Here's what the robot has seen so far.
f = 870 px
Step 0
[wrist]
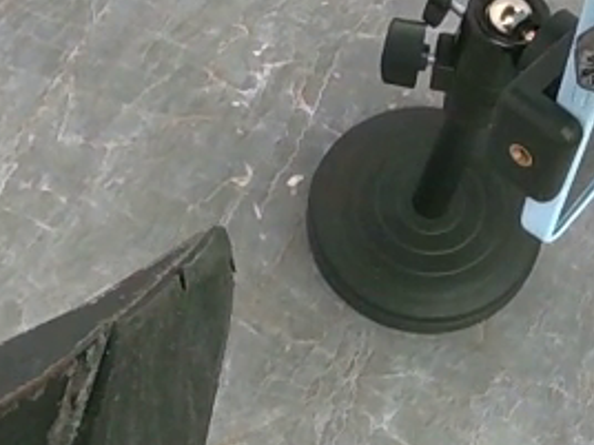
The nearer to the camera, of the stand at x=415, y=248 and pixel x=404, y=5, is the stand at x=415, y=248.
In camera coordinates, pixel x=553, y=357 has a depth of 39 cm.
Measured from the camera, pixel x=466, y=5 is 27 cm away.
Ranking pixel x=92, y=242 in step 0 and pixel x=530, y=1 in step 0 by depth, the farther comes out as pixel x=92, y=242 in step 0.
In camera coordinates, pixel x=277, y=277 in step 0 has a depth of 41 cm.
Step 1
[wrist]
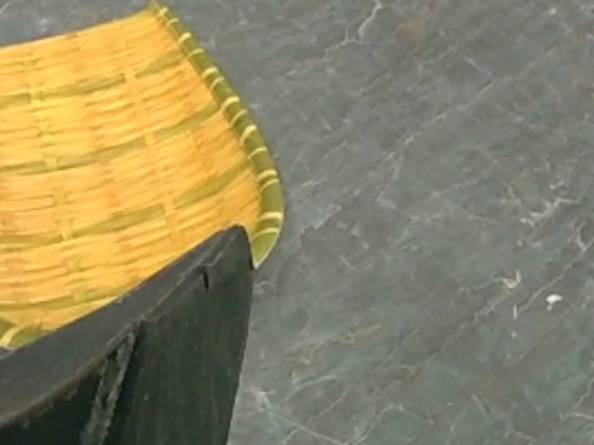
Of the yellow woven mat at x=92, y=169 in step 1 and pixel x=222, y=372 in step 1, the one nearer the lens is pixel x=222, y=372 in step 1.
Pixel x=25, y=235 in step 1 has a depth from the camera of 48 cm.
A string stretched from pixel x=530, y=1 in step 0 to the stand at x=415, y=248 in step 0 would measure 16 cm.
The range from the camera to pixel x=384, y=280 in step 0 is 39 cm.
